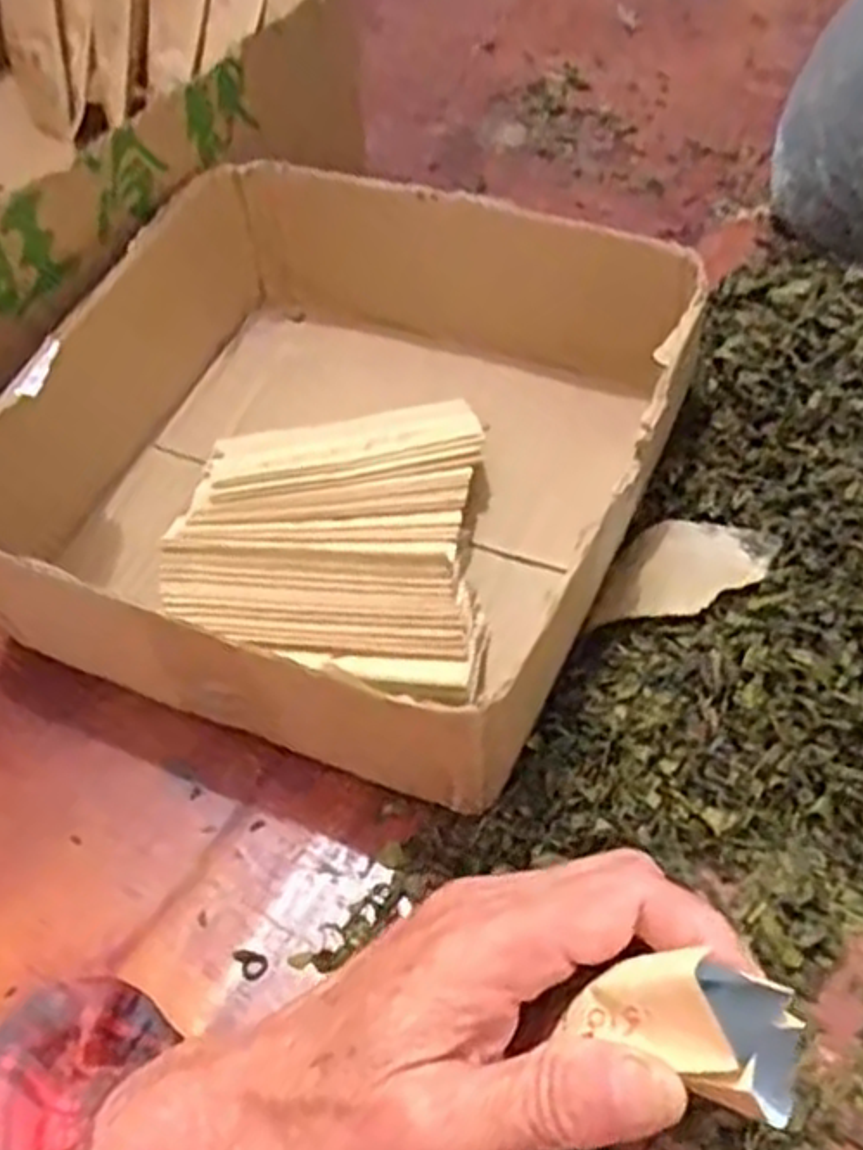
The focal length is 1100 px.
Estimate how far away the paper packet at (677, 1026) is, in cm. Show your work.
Endpoints: (560, 1018), (792, 1112)
True size ~ 6.1 cm
Size in the image = sqrt((792 - 560)**2 + (1112 - 1018)**2) = 250 px
Depth = focal length * true size / size in the image = 1100 * 6.1 / 250 = 26.8 cm
